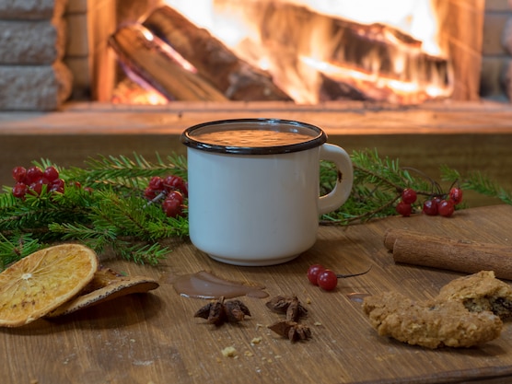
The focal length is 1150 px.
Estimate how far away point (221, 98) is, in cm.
152.8
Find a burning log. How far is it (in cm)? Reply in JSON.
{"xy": [213, 59], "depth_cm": 153.8}
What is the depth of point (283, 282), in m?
0.701
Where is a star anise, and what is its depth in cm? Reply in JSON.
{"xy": [223, 311], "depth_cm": 64.1}
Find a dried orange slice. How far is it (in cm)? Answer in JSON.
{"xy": [34, 285], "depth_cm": 65.9}
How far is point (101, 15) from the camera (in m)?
1.527
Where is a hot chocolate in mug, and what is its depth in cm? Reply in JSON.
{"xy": [260, 189], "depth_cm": 70.1}
